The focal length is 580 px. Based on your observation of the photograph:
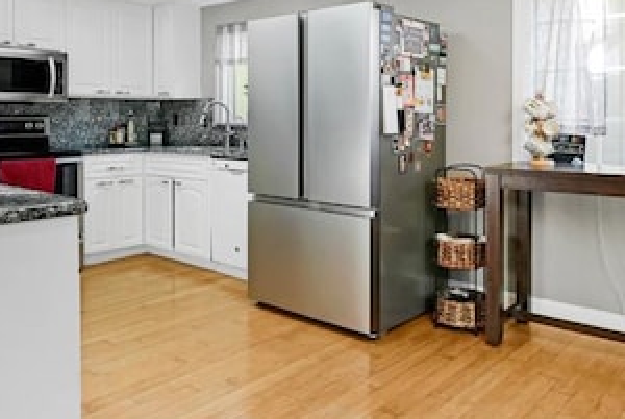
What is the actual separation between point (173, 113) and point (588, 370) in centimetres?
419

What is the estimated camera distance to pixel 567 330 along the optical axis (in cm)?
340

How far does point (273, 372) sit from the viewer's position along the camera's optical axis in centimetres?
284

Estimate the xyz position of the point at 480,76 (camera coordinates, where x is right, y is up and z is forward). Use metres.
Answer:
(1.03, 0.84, 3.52)

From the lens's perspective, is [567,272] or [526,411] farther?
[567,272]

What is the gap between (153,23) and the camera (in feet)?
16.8

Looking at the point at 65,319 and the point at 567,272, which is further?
the point at 567,272

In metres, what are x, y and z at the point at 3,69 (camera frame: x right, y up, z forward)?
(-2.30, 1.04, 4.08)

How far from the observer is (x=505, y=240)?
355 centimetres

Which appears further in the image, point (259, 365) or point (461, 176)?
point (461, 176)

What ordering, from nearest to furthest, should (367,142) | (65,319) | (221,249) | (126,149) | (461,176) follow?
1. (65,319)
2. (367,142)
3. (461,176)
4. (221,249)
5. (126,149)

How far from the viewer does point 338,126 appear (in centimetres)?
315

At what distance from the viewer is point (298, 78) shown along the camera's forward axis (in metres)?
3.28

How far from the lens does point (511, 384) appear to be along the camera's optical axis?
2737 mm

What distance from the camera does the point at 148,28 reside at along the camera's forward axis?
5.11 m

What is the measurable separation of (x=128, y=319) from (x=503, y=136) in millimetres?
2466

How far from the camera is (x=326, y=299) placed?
3.36 meters

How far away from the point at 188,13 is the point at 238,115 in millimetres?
1089

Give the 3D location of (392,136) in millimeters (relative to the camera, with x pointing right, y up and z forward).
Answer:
(438, 419, 3172)

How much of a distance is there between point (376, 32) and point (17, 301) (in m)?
2.10

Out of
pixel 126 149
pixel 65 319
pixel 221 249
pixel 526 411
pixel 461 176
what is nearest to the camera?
pixel 65 319

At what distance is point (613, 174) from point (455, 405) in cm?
126

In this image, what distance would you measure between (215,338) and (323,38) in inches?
68.4
